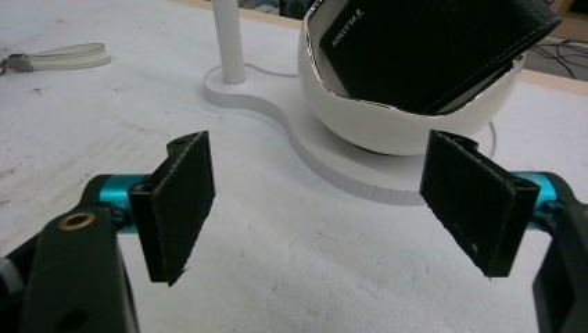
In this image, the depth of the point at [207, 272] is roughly 16.7 cm.
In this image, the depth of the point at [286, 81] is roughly 27.9 cm.
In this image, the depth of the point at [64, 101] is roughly 27.5 cm.
